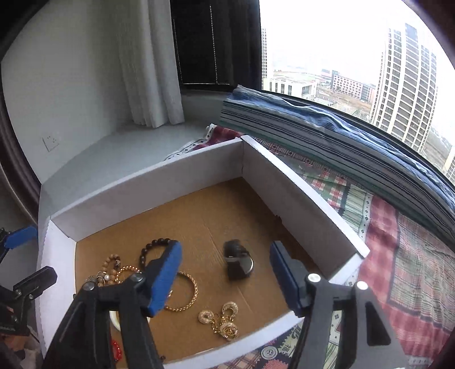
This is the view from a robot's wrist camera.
What's the minimum gripper opening that fits around the black watch, in cm?

4cm

distance from camera to the white curtain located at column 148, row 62, in cm?

48cm

As seen in the photo, which lies farther from the camera: the folded striped blanket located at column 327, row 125 or the black watch?

the folded striped blanket

The box located at column 298, row 195 to the black watch located at column 237, row 262, how far, in cm?

13cm

